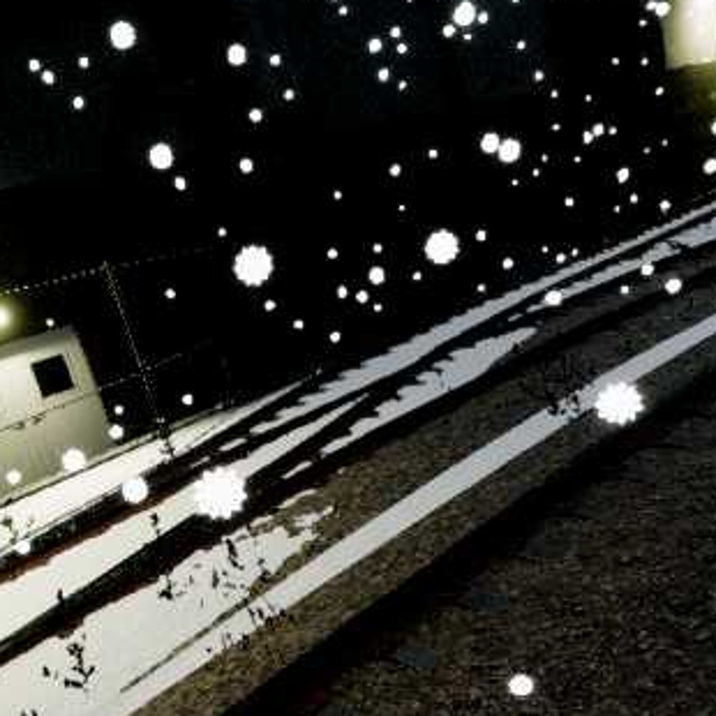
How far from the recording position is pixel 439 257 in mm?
3842

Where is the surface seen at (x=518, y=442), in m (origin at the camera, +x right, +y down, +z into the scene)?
(1.60, 0.92, 7.85)

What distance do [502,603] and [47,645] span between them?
3.35 metres

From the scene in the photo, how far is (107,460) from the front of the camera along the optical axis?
13.1 meters

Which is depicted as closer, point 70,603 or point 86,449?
point 70,603

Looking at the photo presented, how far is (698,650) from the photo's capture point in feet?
11.5

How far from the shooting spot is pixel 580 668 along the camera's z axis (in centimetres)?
356

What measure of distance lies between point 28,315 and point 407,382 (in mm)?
6965

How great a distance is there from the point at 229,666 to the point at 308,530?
2.13 meters

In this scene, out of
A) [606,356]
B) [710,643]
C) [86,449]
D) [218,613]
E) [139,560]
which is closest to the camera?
[710,643]

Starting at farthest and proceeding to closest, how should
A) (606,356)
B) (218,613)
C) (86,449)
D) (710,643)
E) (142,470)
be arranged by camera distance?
1. (86,449)
2. (142,470)
3. (606,356)
4. (218,613)
5. (710,643)

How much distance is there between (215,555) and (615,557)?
324 centimetres

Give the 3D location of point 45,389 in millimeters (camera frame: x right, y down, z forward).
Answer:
(-5767, 585, 12999)

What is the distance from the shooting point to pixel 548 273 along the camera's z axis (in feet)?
68.6

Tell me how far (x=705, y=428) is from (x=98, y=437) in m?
10.6

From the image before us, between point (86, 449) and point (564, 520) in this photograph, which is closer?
point (564, 520)

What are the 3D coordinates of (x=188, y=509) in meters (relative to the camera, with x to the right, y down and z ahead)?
(-1.89, 1.69, 7.86)

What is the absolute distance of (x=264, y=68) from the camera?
15207 millimetres

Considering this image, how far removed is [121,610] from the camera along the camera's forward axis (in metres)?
5.46

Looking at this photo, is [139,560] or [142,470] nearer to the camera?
[139,560]

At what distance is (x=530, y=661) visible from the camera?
3.70 metres

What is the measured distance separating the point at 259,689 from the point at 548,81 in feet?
84.4

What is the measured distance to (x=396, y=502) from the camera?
684 centimetres
